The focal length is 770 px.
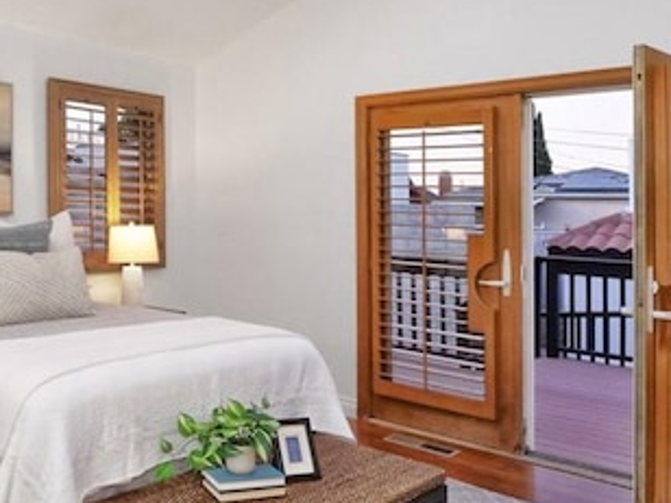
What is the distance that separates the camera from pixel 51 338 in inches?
110

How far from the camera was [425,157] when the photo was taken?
4433 millimetres

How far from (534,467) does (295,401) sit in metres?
1.55

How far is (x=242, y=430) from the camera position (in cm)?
243

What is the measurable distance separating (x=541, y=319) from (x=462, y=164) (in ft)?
10.3

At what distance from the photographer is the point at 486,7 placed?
13.8ft

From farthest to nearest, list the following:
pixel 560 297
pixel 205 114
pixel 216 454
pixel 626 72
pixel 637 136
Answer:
pixel 560 297 → pixel 205 114 → pixel 626 72 → pixel 637 136 → pixel 216 454

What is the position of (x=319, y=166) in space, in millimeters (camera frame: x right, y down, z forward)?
(-116, -539, 4872)

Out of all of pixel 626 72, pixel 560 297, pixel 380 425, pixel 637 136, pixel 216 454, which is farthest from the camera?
pixel 560 297

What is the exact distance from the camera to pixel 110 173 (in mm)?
4884

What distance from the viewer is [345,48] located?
4.72m

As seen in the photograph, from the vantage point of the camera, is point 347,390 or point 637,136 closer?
point 637,136

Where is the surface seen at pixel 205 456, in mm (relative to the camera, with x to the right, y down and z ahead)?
(-408, 635, 2377)

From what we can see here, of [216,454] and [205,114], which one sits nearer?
[216,454]

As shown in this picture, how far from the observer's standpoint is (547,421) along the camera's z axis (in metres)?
4.92

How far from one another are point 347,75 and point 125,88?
59.1 inches

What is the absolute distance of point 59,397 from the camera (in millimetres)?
2244

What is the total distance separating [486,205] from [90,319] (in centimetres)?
216

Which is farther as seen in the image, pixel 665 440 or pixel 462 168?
pixel 462 168

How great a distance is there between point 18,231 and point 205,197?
77.4 inches

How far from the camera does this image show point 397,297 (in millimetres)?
4621

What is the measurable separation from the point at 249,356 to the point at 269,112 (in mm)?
2554

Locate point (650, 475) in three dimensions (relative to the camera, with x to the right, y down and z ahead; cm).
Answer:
(111, 80, 300)
